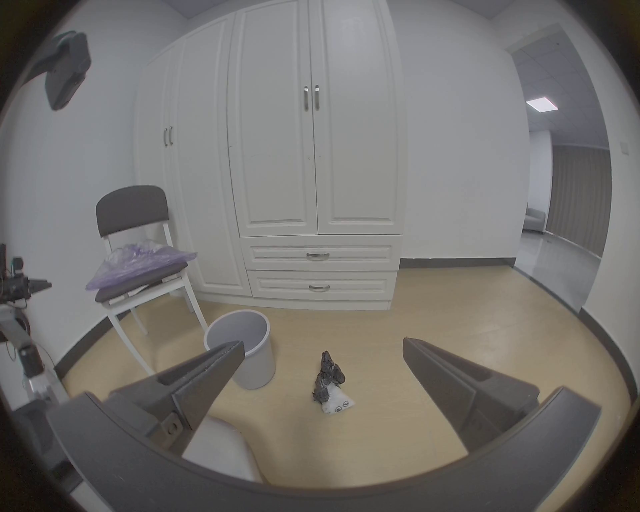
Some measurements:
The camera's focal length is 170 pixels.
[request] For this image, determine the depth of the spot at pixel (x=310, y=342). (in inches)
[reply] 29.6 inches.
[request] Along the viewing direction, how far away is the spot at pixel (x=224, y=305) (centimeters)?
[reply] The camera is 100.7 centimeters from the spot at pixel (x=224, y=305).
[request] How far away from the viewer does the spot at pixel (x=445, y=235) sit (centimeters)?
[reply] Approximately 126.8 centimeters.
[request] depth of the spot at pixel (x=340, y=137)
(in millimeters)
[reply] It's 619 millimeters away.
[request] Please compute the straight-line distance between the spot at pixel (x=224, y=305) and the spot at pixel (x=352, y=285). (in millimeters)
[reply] roughly 814 millimeters
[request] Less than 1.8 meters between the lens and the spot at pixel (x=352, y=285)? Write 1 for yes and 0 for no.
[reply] 1
